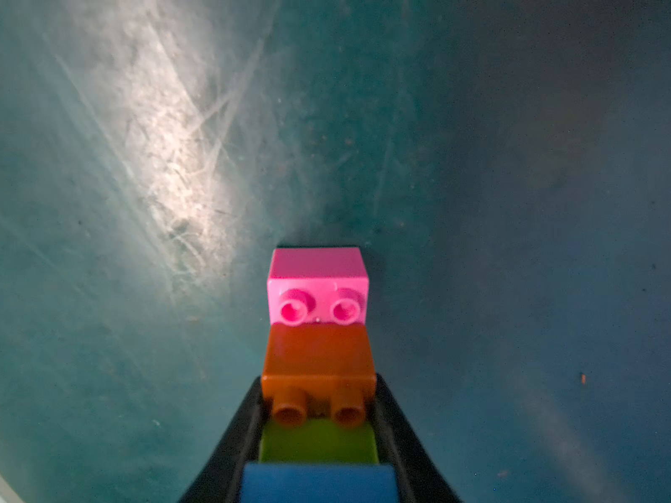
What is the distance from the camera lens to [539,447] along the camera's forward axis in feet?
0.564

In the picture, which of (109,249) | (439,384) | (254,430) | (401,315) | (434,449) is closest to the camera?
(254,430)

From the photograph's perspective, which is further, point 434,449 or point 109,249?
point 434,449

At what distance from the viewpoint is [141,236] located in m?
0.093

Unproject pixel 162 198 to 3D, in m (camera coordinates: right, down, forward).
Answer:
(-0.058, -0.017, 0.089)

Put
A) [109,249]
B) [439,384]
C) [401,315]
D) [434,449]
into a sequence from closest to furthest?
[109,249] → [401,315] → [439,384] → [434,449]

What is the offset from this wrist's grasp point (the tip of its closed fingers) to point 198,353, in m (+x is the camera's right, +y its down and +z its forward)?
(-0.056, -0.007, 0.023)

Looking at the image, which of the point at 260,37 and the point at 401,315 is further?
the point at 401,315

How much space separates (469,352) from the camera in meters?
0.134

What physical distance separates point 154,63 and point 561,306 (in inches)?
6.67

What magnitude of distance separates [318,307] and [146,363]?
3.44 inches

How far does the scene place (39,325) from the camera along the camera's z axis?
10.4 centimetres

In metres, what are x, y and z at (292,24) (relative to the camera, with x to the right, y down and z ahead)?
(-0.012, -0.057, 0.074)

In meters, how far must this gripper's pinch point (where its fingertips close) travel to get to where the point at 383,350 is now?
0.042

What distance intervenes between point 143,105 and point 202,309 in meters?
0.069

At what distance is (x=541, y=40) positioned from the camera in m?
0.084

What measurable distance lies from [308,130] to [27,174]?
0.091 metres

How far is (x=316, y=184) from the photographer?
0.306 feet

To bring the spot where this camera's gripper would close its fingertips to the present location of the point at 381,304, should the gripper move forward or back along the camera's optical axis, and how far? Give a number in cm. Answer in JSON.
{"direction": "forward", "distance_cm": 2.1}

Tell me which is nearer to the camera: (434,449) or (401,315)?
(401,315)

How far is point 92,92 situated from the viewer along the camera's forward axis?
7.4 cm

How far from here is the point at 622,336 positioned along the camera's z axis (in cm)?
13.9

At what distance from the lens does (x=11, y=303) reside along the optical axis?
0.323 feet

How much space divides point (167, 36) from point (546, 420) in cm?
22.6

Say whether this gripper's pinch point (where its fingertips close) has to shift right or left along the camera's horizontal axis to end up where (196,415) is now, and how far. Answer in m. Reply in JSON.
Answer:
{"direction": "left", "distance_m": 0.065}

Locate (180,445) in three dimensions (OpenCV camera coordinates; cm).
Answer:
(-8.2, 9.5, 14.3)

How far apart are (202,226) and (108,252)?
1.43 inches
